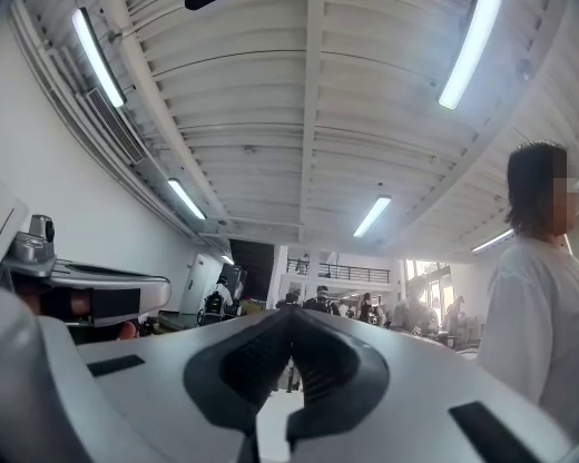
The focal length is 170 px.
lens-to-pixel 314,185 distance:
2.34 m.
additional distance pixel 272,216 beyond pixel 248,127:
1.71 m.
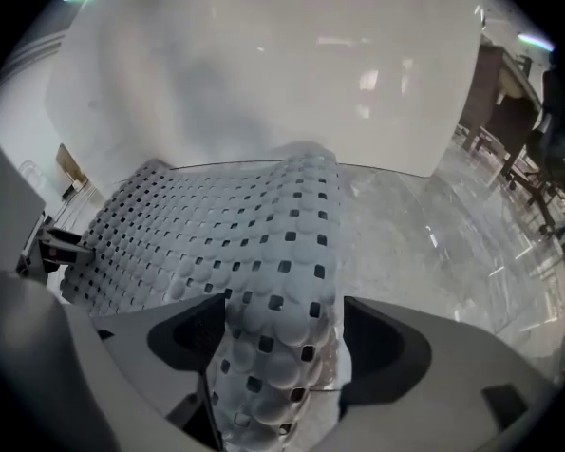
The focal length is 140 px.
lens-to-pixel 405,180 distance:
0.22 m.
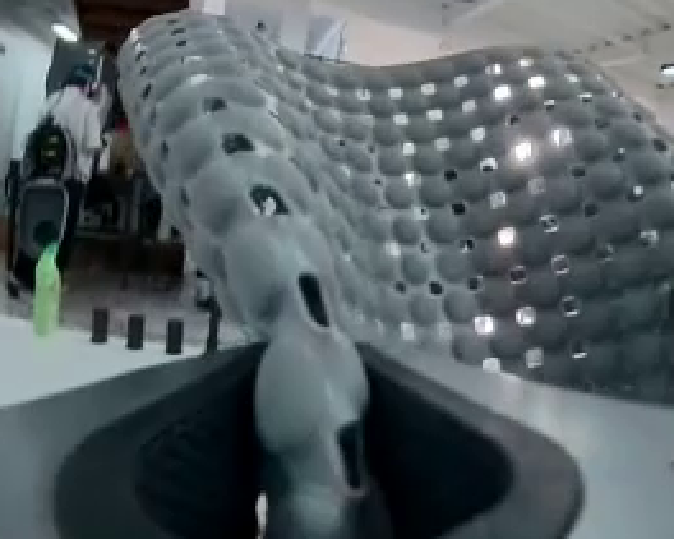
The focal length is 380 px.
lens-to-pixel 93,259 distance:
2.87 m.
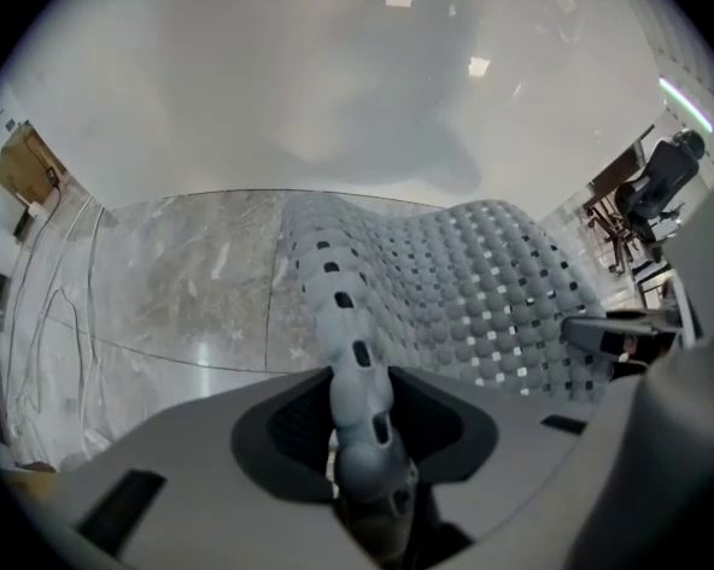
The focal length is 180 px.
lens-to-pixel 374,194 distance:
0.36 m.
